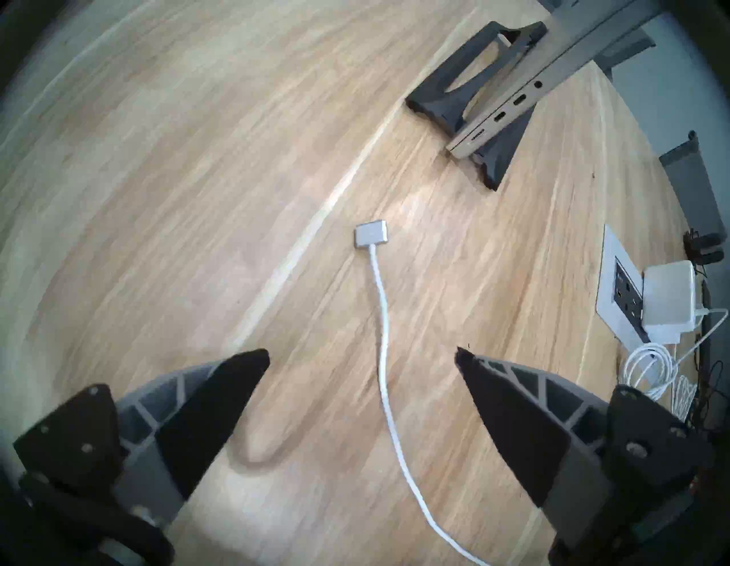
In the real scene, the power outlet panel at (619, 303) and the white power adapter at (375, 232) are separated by 12.5 inches, point to point.
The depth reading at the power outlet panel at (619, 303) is 10.9 inches.
